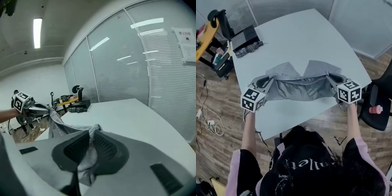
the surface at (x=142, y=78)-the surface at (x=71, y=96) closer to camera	The surface at (x=142, y=78)
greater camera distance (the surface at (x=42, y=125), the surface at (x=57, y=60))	The surface at (x=57, y=60)
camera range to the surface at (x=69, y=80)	8.4 feet
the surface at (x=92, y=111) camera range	2.2 feet
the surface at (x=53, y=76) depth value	8.0 feet
